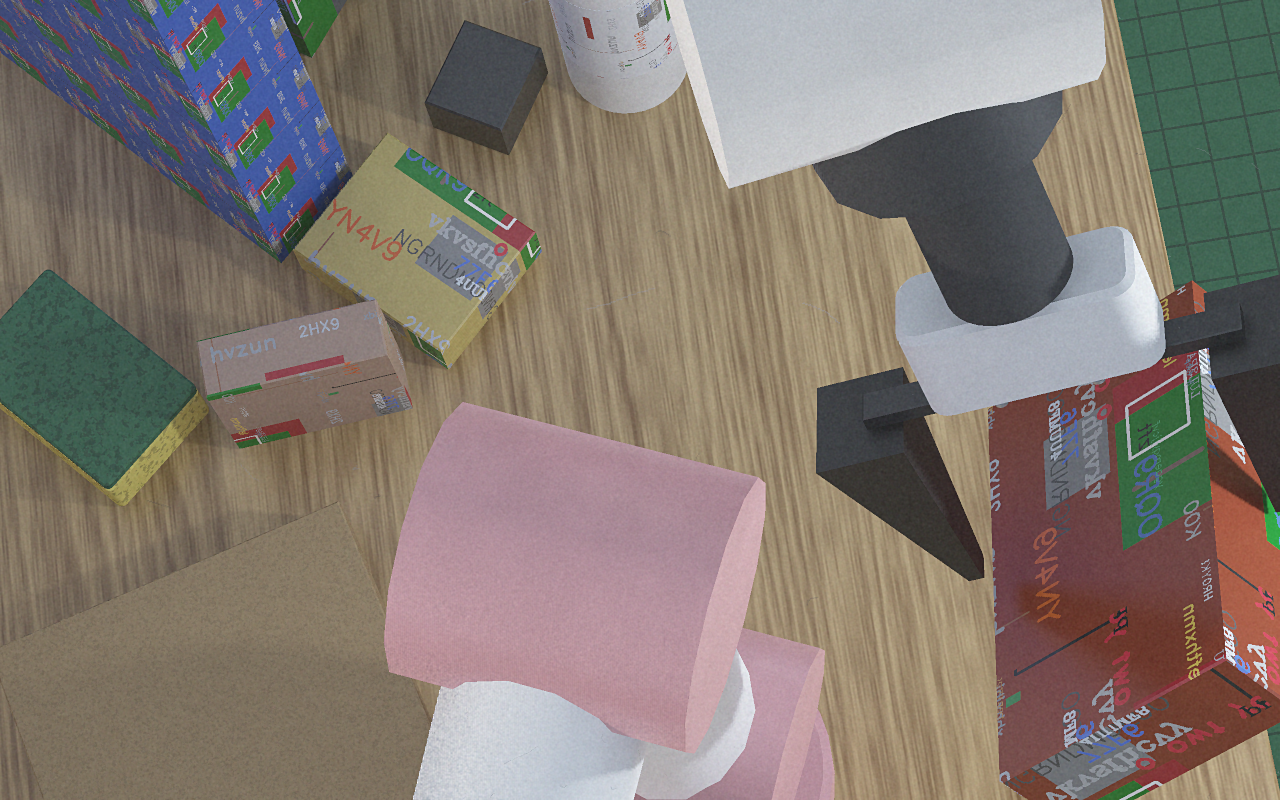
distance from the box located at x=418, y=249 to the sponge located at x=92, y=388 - 0.16 meters
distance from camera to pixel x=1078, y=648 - 1.19 meters
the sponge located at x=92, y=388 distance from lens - 1.58 meters
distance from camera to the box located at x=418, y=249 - 1.60 meters
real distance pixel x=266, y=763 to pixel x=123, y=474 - 0.16 meters
